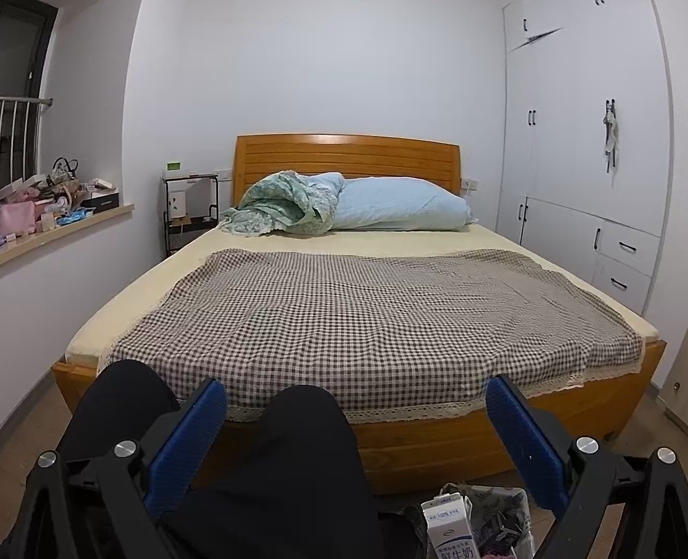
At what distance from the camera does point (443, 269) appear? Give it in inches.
roughly 43 in
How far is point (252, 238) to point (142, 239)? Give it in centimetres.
roughly 96 cm
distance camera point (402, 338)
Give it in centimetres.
roughly 64 cm
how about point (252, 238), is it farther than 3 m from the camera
no
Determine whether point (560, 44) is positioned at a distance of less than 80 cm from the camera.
no
